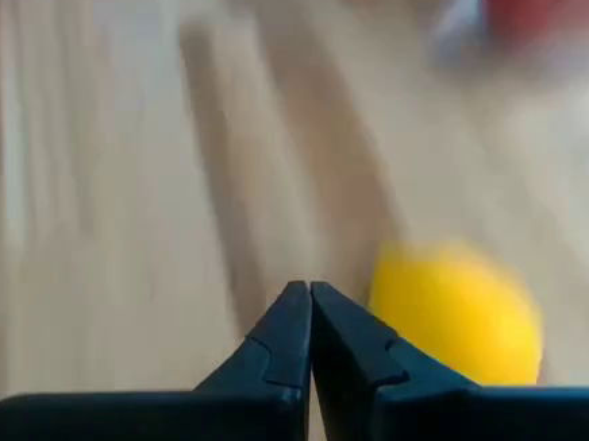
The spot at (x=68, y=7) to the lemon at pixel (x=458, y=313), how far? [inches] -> 9.6 in.
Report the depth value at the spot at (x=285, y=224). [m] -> 0.203 m.
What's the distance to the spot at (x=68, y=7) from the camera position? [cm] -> 23.0 cm.
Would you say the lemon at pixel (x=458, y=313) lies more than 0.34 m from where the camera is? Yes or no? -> No.
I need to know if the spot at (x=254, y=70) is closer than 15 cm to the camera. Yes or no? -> No.
